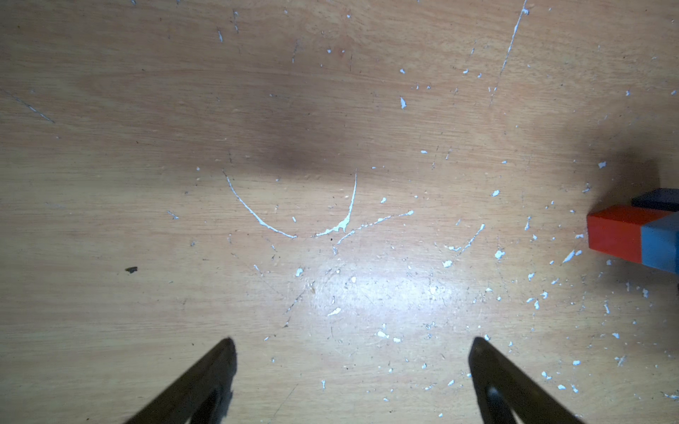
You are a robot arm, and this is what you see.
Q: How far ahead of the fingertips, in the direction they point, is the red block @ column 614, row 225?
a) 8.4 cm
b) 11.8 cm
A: b) 11.8 cm
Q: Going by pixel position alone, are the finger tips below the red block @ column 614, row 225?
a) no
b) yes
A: b) yes
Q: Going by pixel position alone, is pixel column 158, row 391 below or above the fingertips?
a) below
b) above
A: a) below
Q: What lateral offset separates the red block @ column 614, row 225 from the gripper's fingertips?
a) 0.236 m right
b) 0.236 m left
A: a) 0.236 m right
